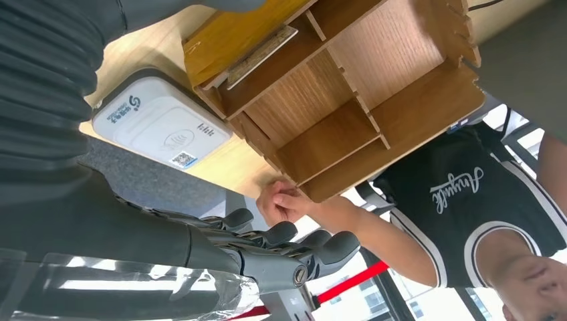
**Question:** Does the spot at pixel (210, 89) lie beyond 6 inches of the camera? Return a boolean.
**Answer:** True

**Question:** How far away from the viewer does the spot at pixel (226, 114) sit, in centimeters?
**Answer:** 23.5

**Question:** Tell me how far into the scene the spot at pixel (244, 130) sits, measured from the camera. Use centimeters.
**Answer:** 26.2

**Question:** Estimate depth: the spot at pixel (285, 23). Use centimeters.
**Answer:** 20.1

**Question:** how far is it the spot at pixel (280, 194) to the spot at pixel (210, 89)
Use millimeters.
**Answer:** 292

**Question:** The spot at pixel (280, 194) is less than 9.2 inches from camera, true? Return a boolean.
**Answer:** False

